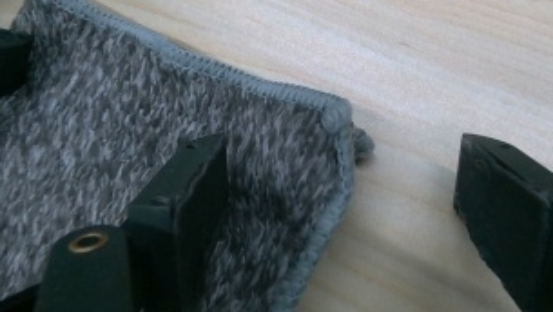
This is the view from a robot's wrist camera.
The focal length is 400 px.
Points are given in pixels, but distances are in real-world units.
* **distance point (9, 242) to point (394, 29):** 131 millimeters.
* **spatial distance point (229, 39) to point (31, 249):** 83 millimeters.
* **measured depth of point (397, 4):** 124 millimeters.
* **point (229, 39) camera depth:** 135 millimeters.
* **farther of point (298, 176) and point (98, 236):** Point (298, 176).
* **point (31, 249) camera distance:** 105 millimeters.
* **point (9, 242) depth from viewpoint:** 121 millimeters.
